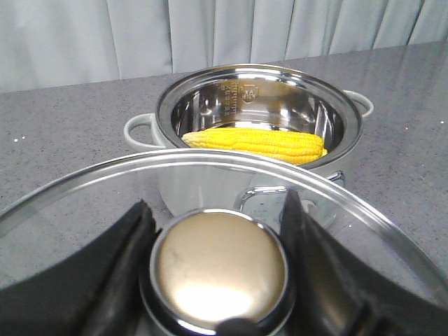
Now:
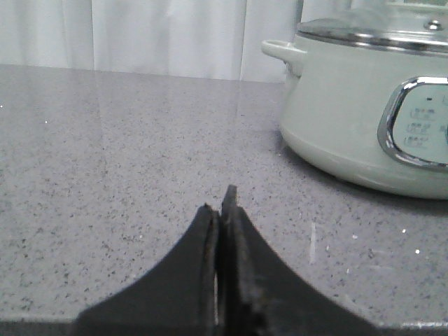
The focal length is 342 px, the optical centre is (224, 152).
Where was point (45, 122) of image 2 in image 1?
out of view
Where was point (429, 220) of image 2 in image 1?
hidden
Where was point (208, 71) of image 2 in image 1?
[83, 75]
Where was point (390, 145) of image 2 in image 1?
hidden
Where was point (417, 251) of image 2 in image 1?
hidden
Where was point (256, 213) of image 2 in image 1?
hidden
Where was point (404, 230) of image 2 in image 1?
hidden
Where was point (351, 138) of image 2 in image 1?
hidden
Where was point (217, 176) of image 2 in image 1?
hidden
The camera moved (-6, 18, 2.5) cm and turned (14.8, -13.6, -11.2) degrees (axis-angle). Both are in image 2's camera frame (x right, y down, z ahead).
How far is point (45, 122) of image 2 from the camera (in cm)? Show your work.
Match in image 1: out of view, so can't triangulate
Estimated depth: about 44.4 cm
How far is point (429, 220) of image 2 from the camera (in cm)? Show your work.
Match in image 1: hidden, so can't triangulate
Estimated depth: about 29.0 cm
